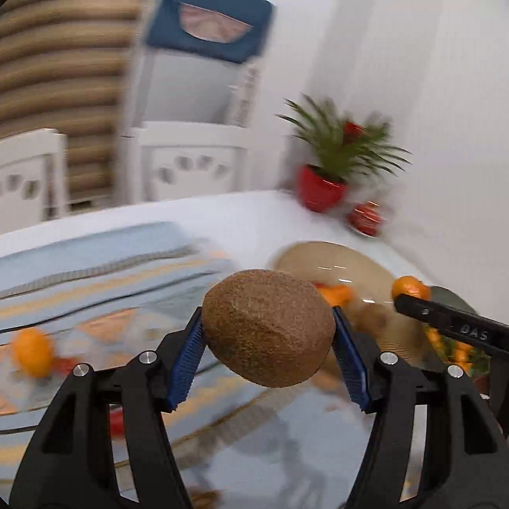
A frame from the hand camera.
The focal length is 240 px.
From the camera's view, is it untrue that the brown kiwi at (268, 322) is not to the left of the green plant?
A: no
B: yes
B: yes
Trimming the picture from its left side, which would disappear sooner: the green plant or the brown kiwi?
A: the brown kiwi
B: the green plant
A: the brown kiwi
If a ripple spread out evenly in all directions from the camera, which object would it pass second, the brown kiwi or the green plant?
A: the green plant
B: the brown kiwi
A: the green plant
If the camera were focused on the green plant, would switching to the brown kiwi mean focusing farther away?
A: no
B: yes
A: no
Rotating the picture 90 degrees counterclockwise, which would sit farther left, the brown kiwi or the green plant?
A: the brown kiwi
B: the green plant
B: the green plant
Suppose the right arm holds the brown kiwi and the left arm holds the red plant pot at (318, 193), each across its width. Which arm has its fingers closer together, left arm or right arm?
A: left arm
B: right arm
B: right arm
